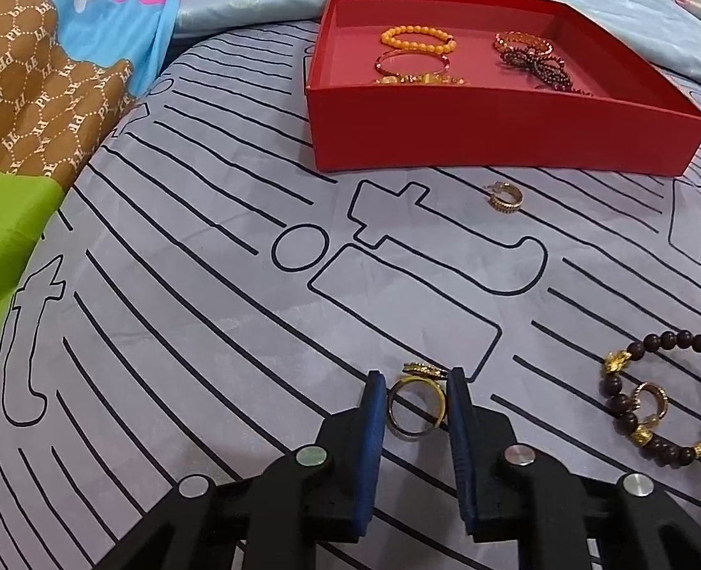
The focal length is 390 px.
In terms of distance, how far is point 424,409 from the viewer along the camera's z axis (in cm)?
12.9

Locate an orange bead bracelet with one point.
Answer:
(417, 38)

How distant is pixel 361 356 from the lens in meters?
0.142

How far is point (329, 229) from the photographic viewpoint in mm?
177

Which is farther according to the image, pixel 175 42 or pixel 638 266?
pixel 175 42

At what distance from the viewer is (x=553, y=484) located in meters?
0.061

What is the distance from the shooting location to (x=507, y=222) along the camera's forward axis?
17.3cm

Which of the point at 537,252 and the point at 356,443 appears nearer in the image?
the point at 356,443

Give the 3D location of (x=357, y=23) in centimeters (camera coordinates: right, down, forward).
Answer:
(-0.3, -25.3, 32.3)

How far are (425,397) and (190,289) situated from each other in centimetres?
10.8

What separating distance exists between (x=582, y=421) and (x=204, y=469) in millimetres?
137

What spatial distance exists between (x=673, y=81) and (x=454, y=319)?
17.03 inches

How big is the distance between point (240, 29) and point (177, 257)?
0.317 m

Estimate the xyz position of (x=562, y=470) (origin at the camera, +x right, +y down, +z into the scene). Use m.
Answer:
(0.041, 0.038, 0.064)

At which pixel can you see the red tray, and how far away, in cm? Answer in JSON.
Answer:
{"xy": [504, 139], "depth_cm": 17.8}

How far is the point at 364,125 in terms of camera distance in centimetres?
17.3

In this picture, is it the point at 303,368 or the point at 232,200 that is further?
the point at 232,200

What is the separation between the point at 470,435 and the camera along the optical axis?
0.081 m

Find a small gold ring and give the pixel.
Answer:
(505, 197)

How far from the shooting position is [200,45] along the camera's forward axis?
1.083 feet
